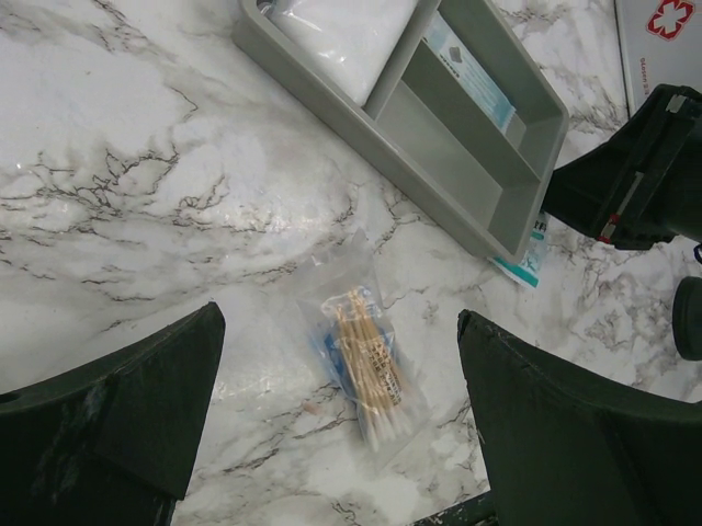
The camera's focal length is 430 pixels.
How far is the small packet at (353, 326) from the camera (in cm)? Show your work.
True size ≈ 12.8 cm
Endpoints: (324, 252), (402, 447)
Size in pixels = sqrt((402 - 324)^2 + (447 - 252)^2) = 210 px
Distance from the camera = focal length * true size / size in pixels = 430 * 12.8 / 210 = 26.2 cm
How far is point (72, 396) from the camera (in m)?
0.08
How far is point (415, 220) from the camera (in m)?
0.29
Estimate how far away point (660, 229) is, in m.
0.28
